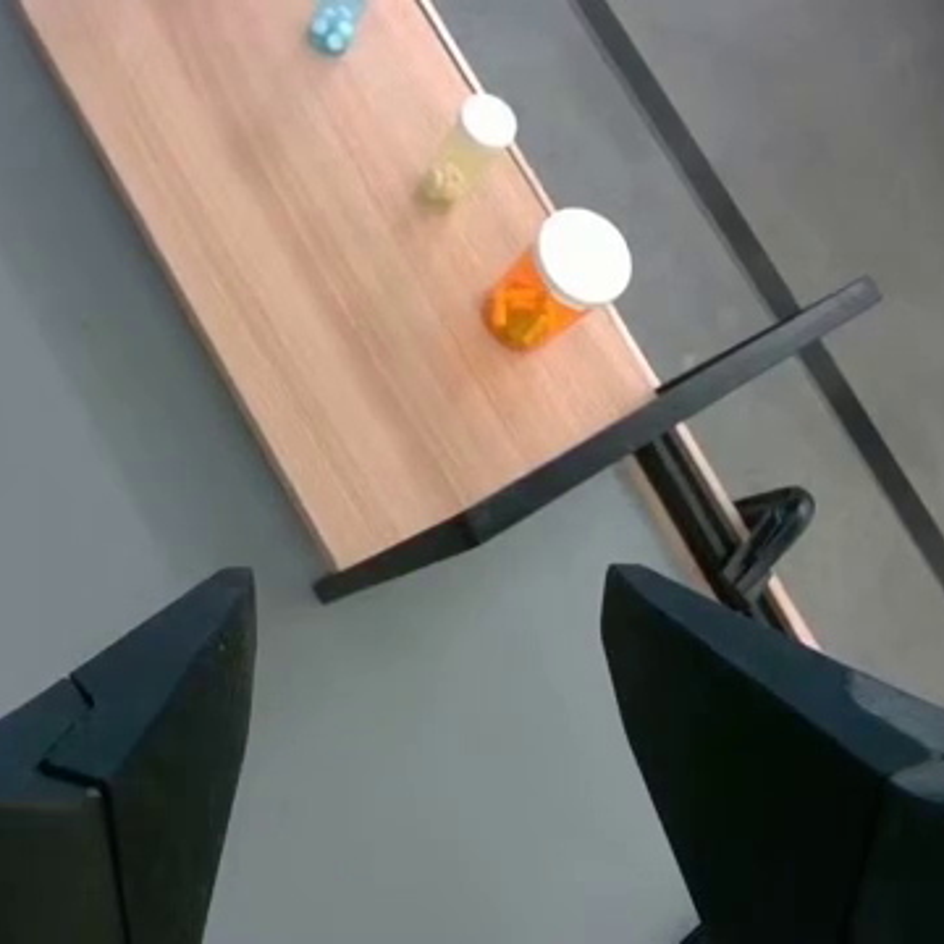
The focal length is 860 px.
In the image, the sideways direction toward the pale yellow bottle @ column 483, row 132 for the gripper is right.
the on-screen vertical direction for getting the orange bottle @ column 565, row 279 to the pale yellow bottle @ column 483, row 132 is up
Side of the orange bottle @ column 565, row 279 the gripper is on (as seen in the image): left
